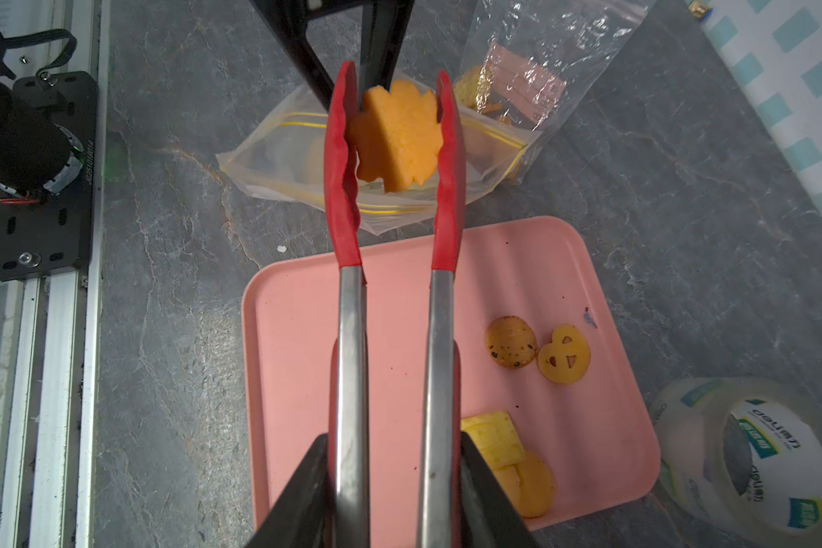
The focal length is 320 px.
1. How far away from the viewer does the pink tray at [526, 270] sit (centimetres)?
29.6cm.
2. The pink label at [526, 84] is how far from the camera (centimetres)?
28.7cm.
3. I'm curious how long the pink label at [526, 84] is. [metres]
0.080m.
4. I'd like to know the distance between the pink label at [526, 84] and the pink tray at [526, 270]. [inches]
6.1in.
